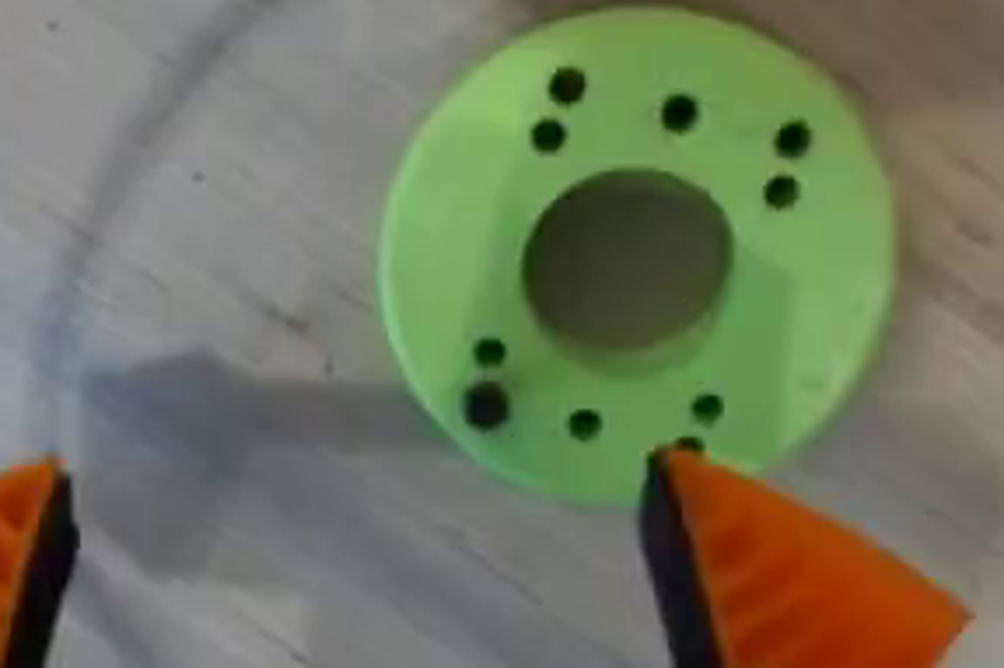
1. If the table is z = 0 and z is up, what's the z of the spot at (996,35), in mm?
Around 0 mm.
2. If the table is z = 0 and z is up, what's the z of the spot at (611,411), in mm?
Around 21 mm.
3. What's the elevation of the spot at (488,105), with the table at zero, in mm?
Around 19 mm.
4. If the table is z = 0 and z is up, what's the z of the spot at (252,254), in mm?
Around 0 mm.
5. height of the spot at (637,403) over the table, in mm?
Around 20 mm.
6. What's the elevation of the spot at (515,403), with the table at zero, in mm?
Around 20 mm.
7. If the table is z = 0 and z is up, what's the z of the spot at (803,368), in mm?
Around 19 mm.
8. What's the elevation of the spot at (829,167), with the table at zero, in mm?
Around 19 mm.
